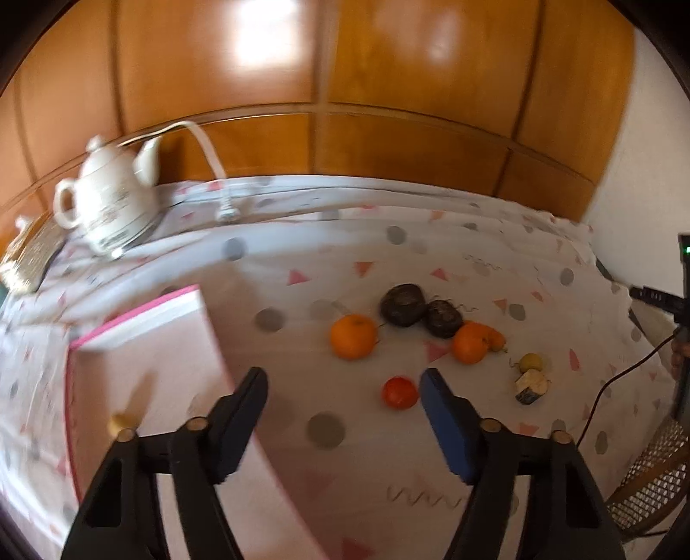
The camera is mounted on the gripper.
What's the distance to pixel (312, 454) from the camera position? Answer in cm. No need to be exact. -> 18 centimeters from the camera.
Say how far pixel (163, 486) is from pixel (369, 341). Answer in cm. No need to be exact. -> About 22 centimeters apart.
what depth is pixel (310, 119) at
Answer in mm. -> 360 millimeters.
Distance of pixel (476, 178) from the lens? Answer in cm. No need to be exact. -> 45 centimeters, roughly.
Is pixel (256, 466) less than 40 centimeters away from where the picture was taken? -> yes
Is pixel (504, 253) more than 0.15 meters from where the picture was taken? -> yes
